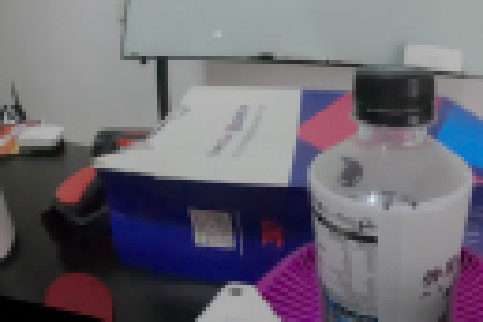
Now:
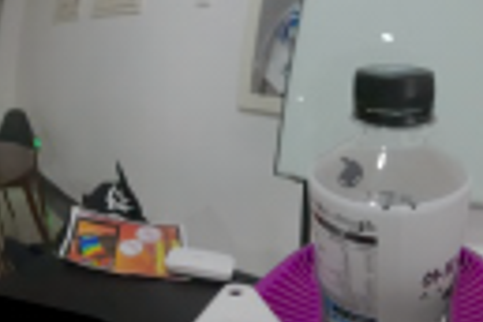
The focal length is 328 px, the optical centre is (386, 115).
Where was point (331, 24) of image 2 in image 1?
out of view
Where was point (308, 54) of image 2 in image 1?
out of view
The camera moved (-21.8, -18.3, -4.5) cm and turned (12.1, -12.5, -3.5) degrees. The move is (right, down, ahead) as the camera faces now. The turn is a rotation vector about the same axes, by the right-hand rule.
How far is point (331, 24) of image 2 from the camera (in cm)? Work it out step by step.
Same point in image 1: out of view, so can't triangulate
Depth by eye ≈ 78.7 cm
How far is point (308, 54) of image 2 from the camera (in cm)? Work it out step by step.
Same point in image 1: out of view, so can't triangulate
Depth by eye ≈ 78.9 cm
